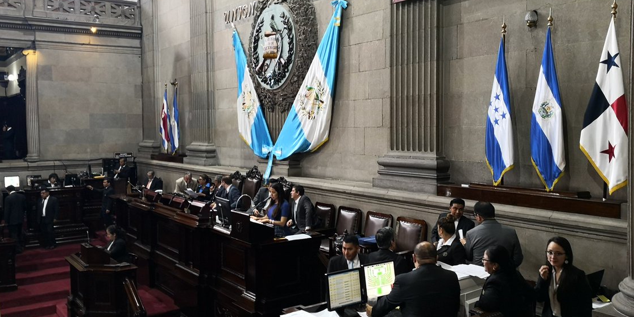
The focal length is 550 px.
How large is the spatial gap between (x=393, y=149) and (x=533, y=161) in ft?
7.26

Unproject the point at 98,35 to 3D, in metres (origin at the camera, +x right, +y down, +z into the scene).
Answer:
(-6.16, -3.47, 15.55)

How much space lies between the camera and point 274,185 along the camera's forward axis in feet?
24.5

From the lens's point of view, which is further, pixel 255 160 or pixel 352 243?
pixel 255 160

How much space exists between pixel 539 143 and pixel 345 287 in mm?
2953

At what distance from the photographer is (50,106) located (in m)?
14.9

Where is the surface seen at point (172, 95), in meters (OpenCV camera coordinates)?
(-3.82, -1.67, 14.62)

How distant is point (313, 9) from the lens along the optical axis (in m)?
9.52

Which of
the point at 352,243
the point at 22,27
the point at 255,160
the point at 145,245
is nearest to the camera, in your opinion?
the point at 352,243

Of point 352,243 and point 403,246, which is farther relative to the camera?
point 403,246

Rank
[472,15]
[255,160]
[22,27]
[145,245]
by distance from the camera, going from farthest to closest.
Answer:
1. [22,27]
2. [255,160]
3. [145,245]
4. [472,15]

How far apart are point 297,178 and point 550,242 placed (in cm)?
601

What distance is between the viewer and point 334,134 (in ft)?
30.3

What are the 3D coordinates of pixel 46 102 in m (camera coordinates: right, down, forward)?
(-7.24, -1.49, 14.81)

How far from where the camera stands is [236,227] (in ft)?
20.1

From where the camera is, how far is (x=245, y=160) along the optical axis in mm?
11771

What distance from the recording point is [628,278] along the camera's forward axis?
3430 millimetres

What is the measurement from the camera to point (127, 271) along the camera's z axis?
632 centimetres

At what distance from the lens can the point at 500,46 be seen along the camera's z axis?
6361 mm

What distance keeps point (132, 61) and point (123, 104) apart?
4.25 feet

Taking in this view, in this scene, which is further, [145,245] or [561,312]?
[145,245]

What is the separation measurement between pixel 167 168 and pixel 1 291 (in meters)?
6.04

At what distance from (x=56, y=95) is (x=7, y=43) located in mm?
1723
